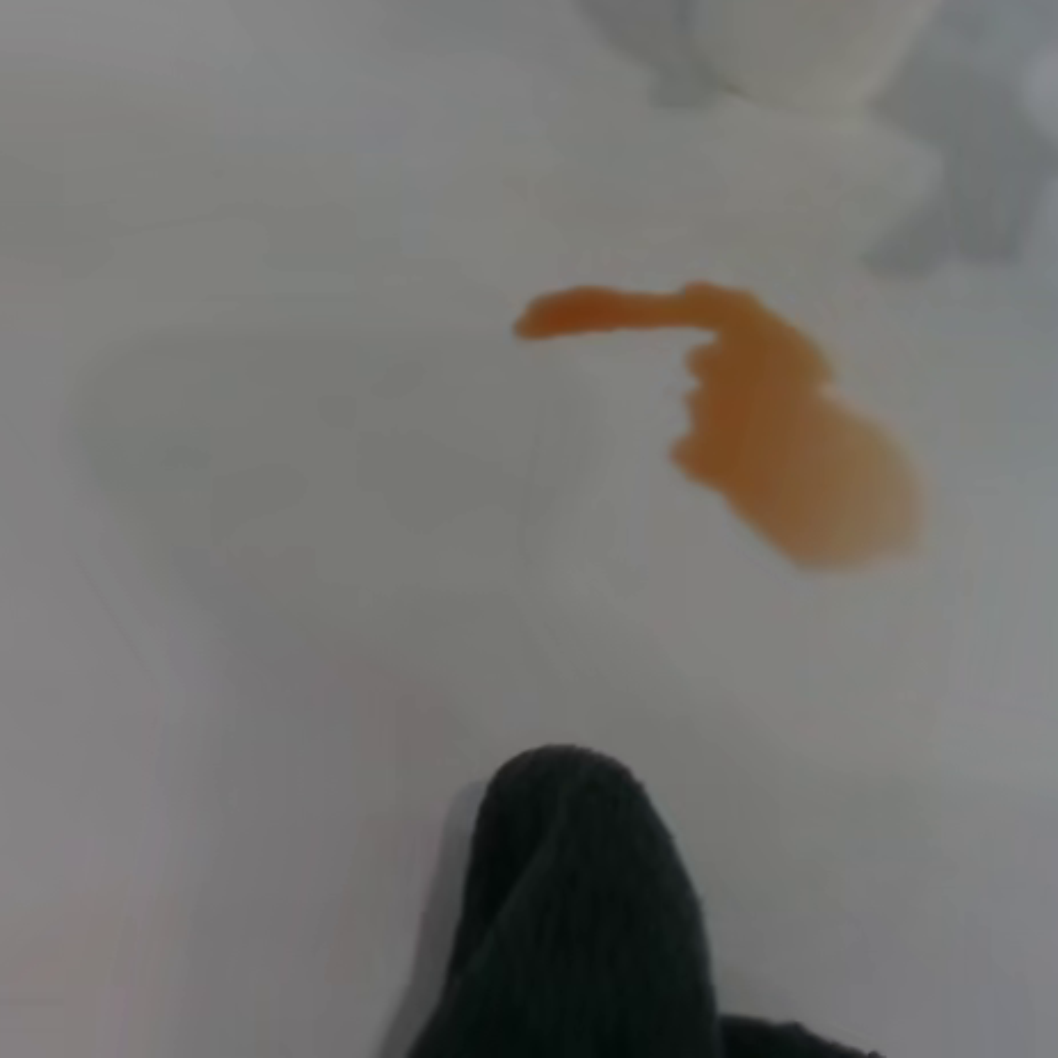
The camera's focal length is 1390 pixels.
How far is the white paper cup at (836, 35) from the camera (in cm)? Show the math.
Real size ≈ 5.2 cm
Edge pixels: (695, 35), (915, 35)
Size in the image = 915 - 695 = 220 px
Distance = focal length × real size / size in the image = 1390 × 5.2 / 220 = 32.9 cm
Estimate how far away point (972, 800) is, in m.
0.246
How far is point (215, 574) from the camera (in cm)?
25.2
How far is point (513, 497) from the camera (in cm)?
27.1
